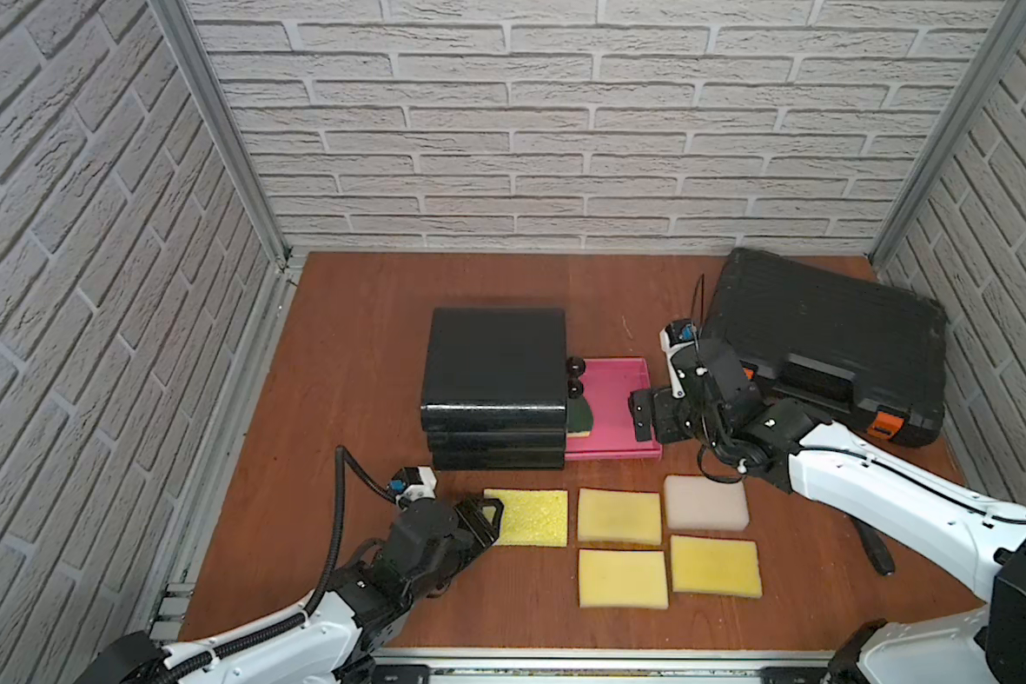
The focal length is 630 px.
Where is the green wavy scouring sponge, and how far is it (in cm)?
(579, 423), 96.6 cm
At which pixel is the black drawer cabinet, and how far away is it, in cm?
(495, 381), 83.5 cm
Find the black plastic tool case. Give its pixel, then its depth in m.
(870, 355), 1.001 m
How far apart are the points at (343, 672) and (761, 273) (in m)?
0.876
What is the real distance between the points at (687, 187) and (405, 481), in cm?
72.2
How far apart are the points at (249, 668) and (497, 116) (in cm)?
83.4
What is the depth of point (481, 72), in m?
0.993
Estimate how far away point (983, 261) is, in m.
0.980
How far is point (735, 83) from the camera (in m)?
1.003
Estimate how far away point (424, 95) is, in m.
1.020
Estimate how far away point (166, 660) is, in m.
0.466
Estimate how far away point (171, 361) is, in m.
0.928
